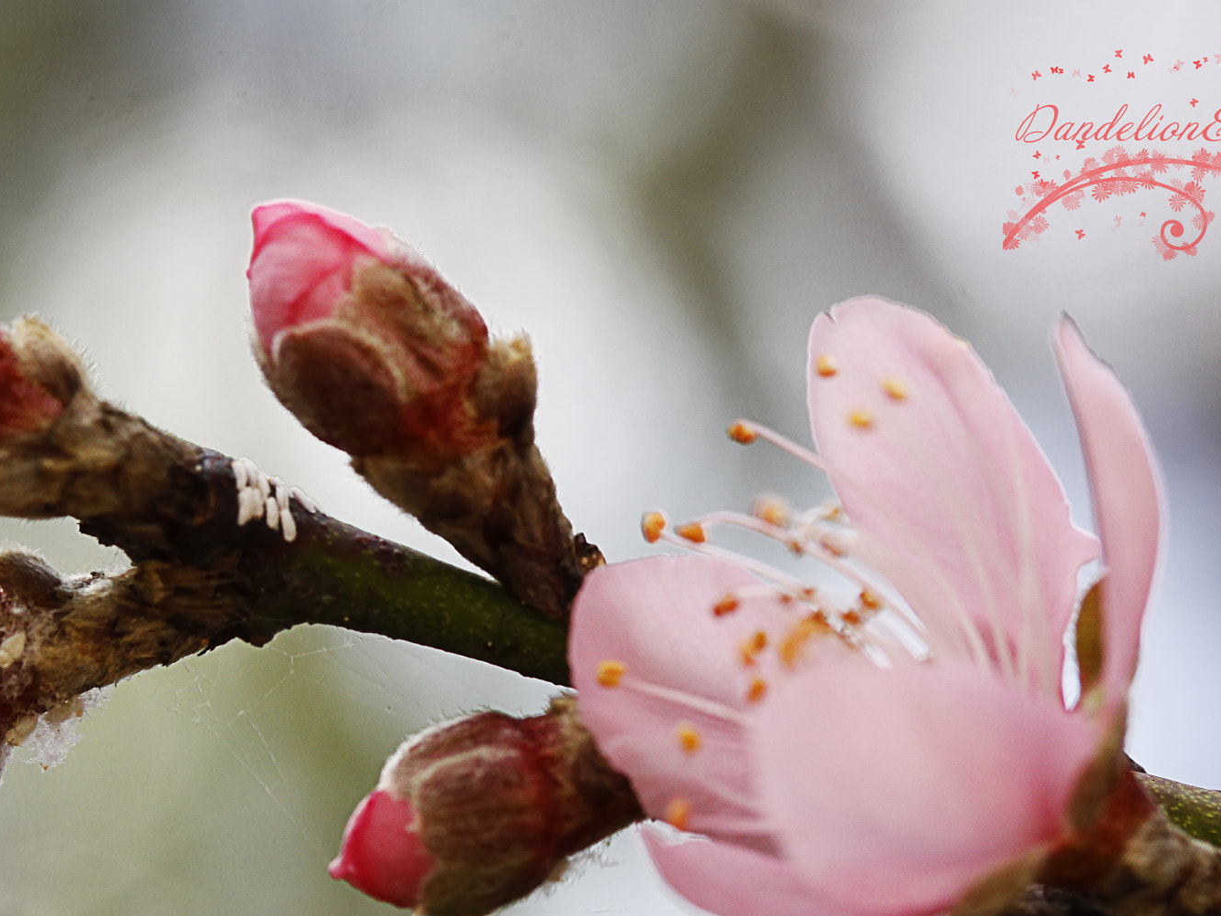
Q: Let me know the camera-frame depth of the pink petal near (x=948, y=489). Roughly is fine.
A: about 5 cm
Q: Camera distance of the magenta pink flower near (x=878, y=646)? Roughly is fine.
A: about 6 cm
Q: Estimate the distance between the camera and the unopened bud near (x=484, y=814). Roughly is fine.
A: about 5 cm
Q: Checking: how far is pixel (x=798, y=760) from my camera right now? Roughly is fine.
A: about 4 cm
